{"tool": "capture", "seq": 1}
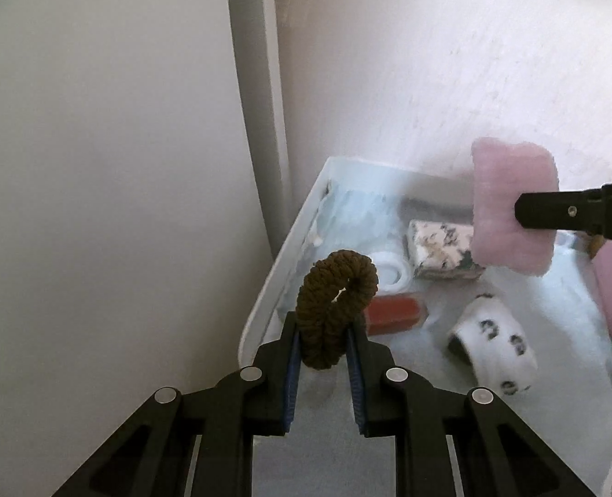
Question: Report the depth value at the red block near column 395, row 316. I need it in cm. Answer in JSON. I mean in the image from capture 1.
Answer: {"result_cm": 17}

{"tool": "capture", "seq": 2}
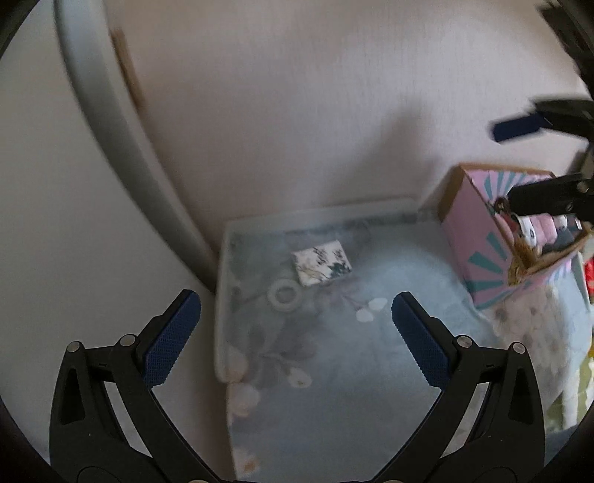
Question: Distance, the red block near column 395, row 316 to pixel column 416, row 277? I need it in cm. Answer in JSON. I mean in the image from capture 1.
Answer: {"result_cm": 5}

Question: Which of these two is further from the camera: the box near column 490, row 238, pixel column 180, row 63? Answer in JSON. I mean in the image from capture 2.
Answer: {"result": "box near column 490, row 238"}

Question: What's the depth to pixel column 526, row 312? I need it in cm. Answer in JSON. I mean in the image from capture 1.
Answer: {"result_cm": 18}

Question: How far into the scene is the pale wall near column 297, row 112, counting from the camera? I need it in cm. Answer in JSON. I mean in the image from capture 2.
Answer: {"result_cm": 21}

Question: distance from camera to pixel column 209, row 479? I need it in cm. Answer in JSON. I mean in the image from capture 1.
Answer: {"result_cm": 4}

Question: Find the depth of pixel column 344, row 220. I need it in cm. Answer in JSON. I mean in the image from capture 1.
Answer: {"result_cm": 28}

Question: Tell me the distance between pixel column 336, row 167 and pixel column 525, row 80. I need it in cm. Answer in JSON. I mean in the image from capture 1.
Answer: {"result_cm": 22}

